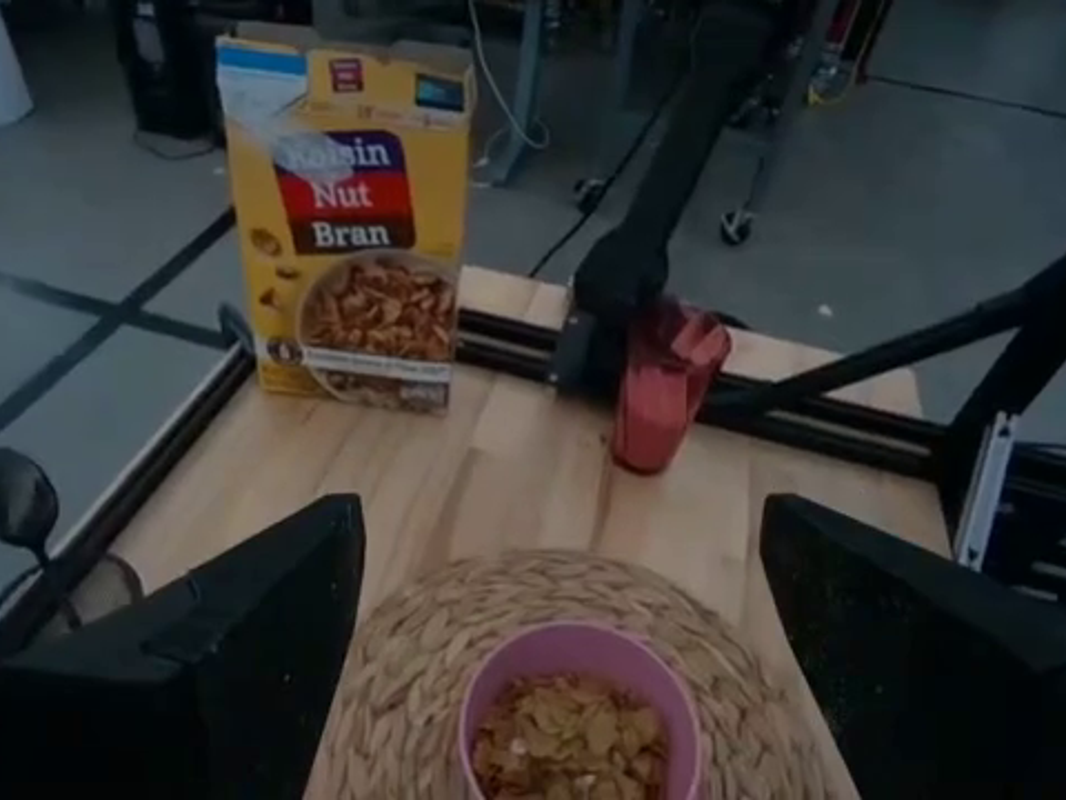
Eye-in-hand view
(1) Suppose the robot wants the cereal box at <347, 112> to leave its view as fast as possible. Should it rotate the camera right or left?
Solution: right
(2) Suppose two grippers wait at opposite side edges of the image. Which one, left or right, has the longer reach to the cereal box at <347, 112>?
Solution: right
